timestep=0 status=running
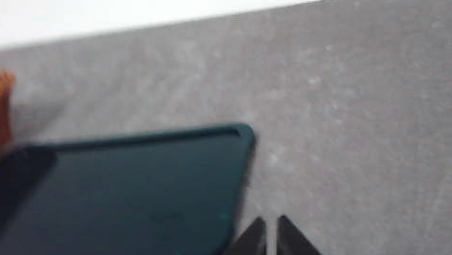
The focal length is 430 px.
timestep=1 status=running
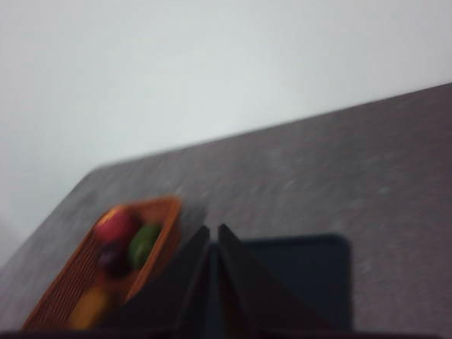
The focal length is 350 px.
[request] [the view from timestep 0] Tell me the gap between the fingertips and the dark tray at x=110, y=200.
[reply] 26.0 cm
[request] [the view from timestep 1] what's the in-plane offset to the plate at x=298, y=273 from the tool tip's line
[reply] right 11.2 cm / down 23.9 cm
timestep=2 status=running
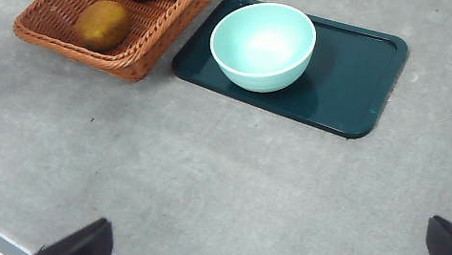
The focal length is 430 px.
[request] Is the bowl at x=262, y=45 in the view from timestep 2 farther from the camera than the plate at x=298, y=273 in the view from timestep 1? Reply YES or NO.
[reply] YES
